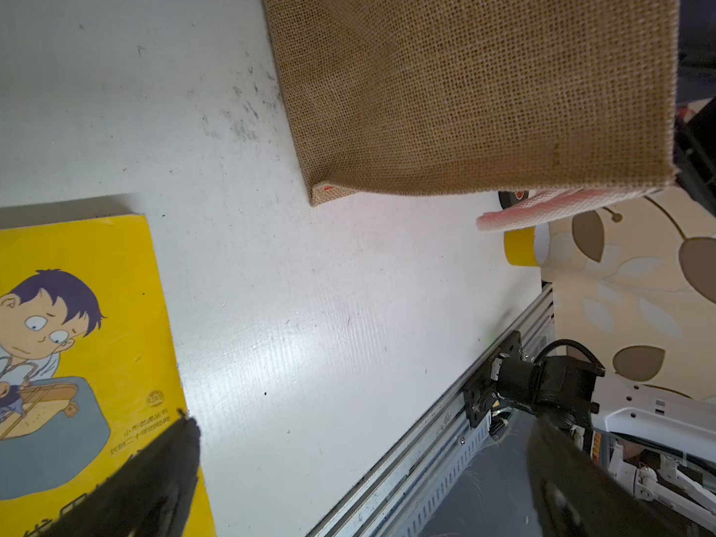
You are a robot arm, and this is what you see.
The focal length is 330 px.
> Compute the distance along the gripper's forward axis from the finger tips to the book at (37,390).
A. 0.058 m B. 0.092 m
A.
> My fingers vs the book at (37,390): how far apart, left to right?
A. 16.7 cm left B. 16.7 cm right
A.
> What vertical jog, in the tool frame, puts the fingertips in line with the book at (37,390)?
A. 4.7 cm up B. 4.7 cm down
B.
